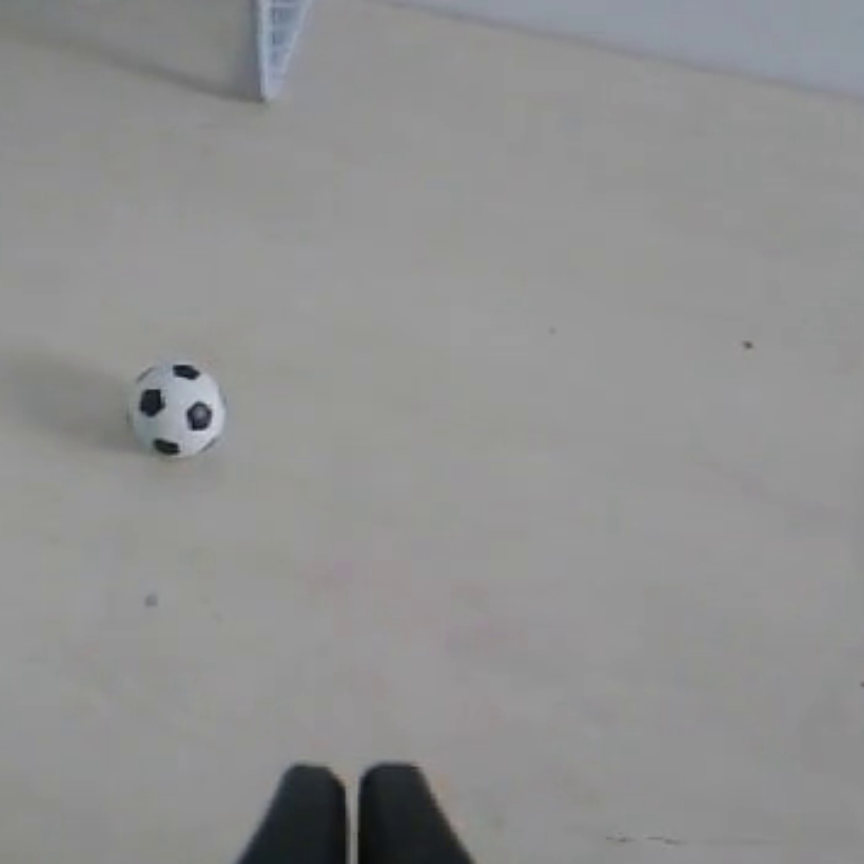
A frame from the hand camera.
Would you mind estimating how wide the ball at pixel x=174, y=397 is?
approximately 0.034 metres
